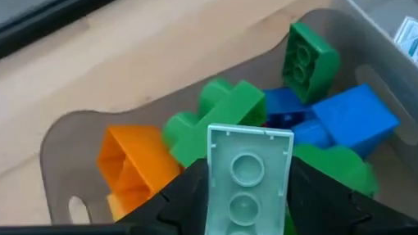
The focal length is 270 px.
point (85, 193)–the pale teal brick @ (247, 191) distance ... 169 mm
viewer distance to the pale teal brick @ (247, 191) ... 100 mm
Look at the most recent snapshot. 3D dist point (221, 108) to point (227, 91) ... 13 mm
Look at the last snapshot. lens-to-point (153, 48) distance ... 267 mm
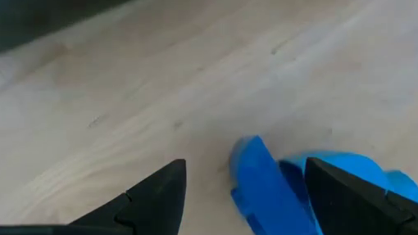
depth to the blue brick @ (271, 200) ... 122 mm
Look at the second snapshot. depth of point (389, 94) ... 154 mm
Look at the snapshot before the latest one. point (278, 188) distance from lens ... 99 mm
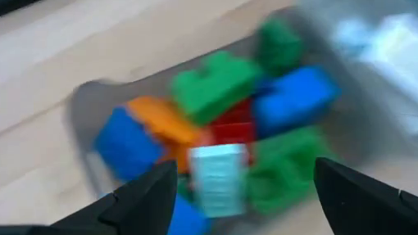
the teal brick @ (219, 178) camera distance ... 186 mm
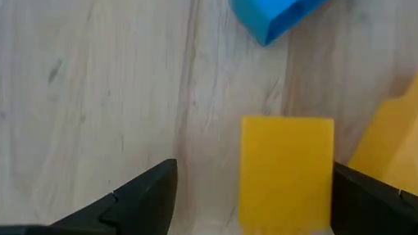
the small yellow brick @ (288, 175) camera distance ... 92 mm
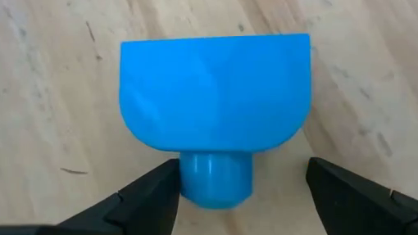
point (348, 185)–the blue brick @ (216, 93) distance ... 48 mm
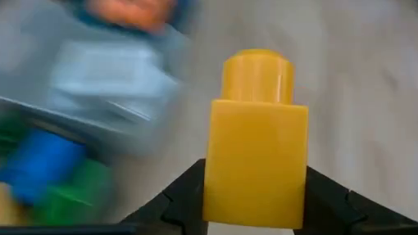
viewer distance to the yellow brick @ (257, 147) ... 84 mm
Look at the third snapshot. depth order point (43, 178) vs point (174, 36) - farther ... point (174, 36)
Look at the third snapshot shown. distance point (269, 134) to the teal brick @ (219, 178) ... 56 mm
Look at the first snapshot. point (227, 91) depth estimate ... 166 mm
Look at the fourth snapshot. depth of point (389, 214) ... 63 mm
